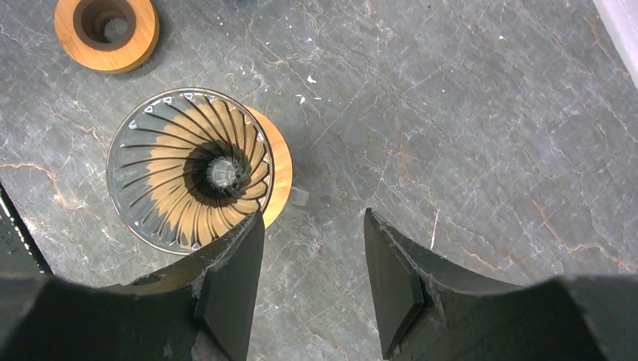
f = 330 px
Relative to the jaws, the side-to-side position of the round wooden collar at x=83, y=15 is 24.0 cm left.
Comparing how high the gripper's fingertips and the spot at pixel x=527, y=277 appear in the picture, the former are higher.
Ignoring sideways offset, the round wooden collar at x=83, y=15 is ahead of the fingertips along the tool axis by 26.1 cm.
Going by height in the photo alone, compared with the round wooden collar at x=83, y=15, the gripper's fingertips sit lower.
